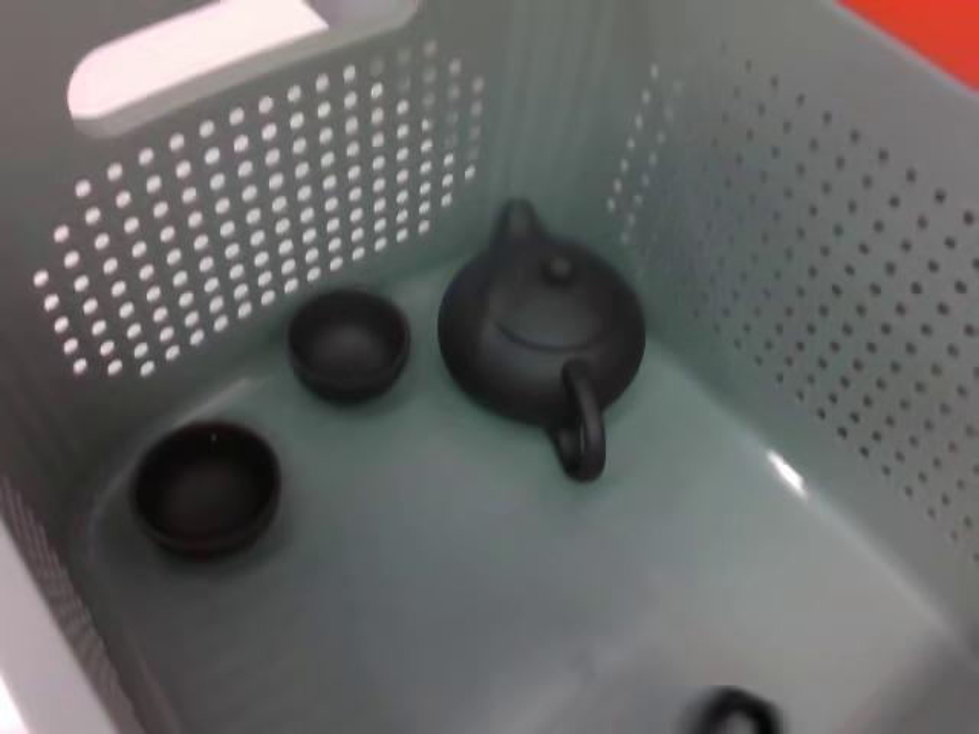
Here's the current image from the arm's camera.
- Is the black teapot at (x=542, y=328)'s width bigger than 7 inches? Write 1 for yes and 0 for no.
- 0
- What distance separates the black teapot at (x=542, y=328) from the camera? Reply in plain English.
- The z-distance from the camera to the black teapot at (x=542, y=328) is 13.7 inches.
